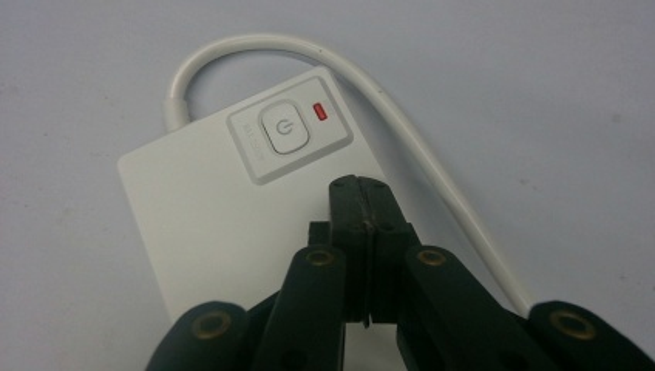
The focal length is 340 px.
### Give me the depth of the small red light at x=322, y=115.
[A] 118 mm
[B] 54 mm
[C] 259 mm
A

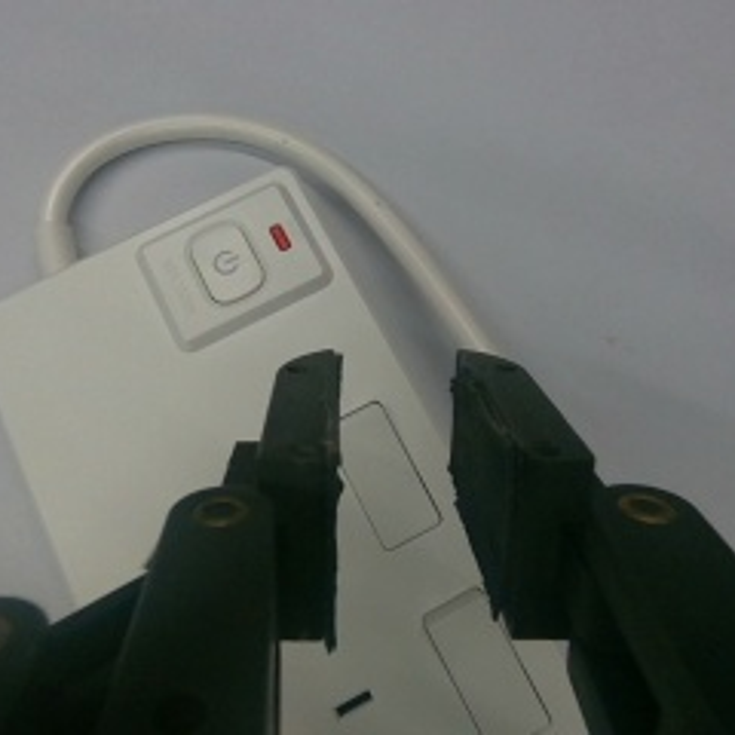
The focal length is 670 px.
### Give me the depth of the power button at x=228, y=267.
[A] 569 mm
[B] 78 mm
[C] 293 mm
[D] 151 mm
D

